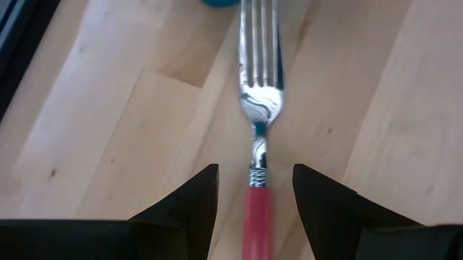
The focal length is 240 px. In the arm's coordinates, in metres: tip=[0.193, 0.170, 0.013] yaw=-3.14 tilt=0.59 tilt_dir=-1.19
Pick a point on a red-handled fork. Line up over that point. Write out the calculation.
Red-handled fork: pixel (258, 123)
Going straight down, the gripper lands at: (260, 173)
Gap right in the picture: about 0.000 m
Gap up in the picture: about 0.028 m
Picture right, in the arm's axes = (cos(yaw), sin(yaw)) = (cos(-3.14), sin(-3.14)) = (-1.000, -0.002)
Picture up, in the arm's axes = (-sin(yaw), cos(yaw)) = (0.002, -1.000)
Move = gap right * picture right + gap up * picture up = 0.000 * (-1.000, -0.002) + 0.028 * (0.002, -1.000) = (0.000, -0.028) m
New position = tip + move = (0.193, 0.170) + (0.000, -0.028) = (0.193, 0.142) m
Distance to move = sqrt(0.000^2 + (-0.028)^2) = 0.028 m
Already lined up (within 0.02 m)? 0.028 >= 0.02, so no
